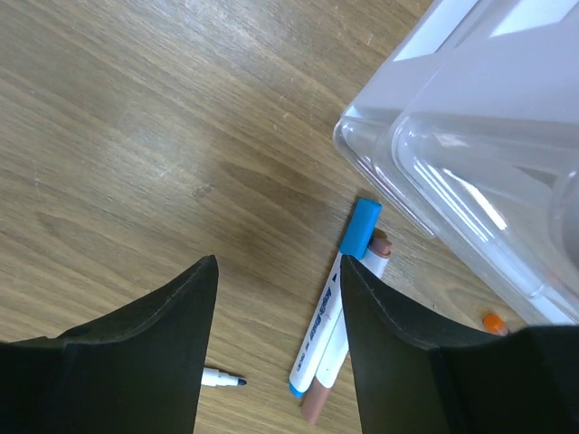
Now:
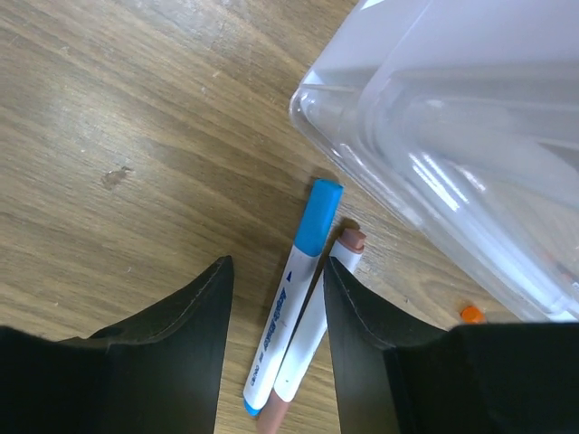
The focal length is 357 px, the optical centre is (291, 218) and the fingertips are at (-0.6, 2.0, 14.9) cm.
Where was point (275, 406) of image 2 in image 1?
[317, 392]
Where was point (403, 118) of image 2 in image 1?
[421, 147]
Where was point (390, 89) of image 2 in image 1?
[410, 123]
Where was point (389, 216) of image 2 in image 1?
[417, 229]
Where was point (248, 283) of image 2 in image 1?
[299, 282]
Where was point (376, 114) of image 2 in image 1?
[399, 141]
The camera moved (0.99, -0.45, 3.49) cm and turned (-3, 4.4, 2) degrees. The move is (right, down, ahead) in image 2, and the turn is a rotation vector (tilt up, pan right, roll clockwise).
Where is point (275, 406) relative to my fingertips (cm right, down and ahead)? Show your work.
Match in image 1: (317, 392)
Lens distortion: small
Corrected for the turn = (317, 392) rotated by (3, -4.4, -2) degrees = (295, 368)
Shift in y = 368 - 406 = -38 px
Pixels from centre = 368 - 218 = 150 px
Depth = (focal length × move down - pixels from centre × move ahead) / shift = (357 × (-0.45) - 150 × 3.49) / (-38) = (-160.65 - 523.5) / (-38) = -684.15 / (-38) = 18.0 cm
Right of the camera = (x - centre x) × depth / focal length = (275 - 291) × 18.0 / 357 = -0.8 cm
Down from the camera = (y - centre y) × depth / focal length = (406 - 218) × 18.0 / 357 = 9.5 cm
Offset = (right, down, depth) - fingertips = (-0.8, 9.5, 18.0) - (-0.6, 2.0, 14.9) = (-0.2, 7.5, 3.1) cm
Would closing now pinch that exact spot? no
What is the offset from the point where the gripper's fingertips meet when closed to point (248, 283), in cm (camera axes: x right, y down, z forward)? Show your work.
Match in image 1: (299, 282)
Lens distortion: small
Corrected for the turn = (299, 282) rotated by (3, -4.4, -2) degrees = (273, 263)
Shift in x = 273 - 248 = 25 px
Pixels from centre = 273 - 291 = -18 px
Depth = (focal length × move right - pixels from centre × move ahead) / shift = (357 × 0.99 - (-18) × 3.49) / 25 = (353.43 - (-62.82)) / 25 = 416.25 / 25 = 16.6 cm
Right of the camera = (x - centre x) × depth / focal length = (248 - 291) × 16.6 / 357 = -2.0 cm
Down from the camera = (y - centre y) × depth / focal length = (283 - 218) × 16.6 / 357 = 3.0 cm
Offset = (right, down, depth) - fingertips = (-2.0, 3.0, 16.6) - (-0.6, 2.0, 14.9) = (-1.4, 1.0, 1.7) cm
Would closing now pinch that exact spot? no
